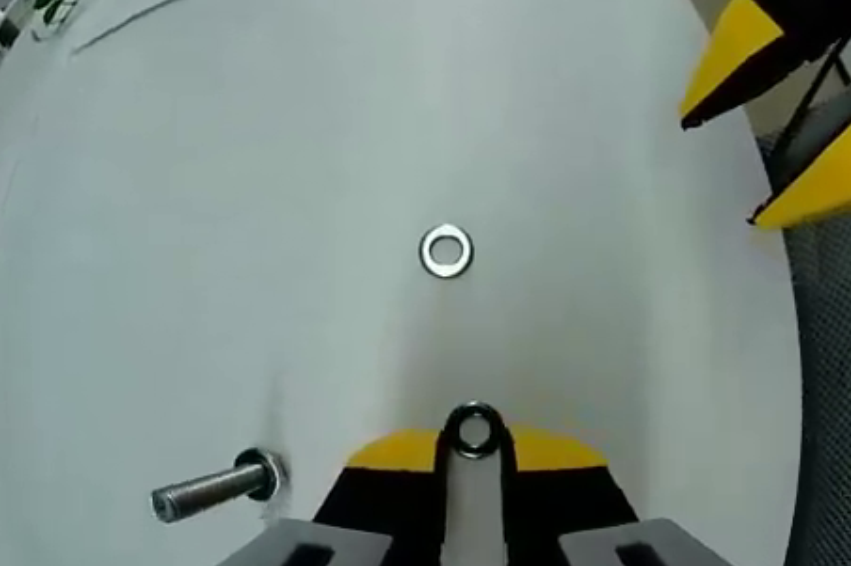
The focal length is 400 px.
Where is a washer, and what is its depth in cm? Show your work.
Location: (447, 230)
Edges: (446, 224), (446, 277)
Apparent size = 277 - 224 = 53 px
Actual size: about 2.0 cm
Depth = focal length * actual size / apparent size = 400 * 2.0 / 53 = 15.1 cm
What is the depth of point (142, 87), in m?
0.189
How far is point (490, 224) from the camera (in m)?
0.152
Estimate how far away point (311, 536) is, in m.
0.056
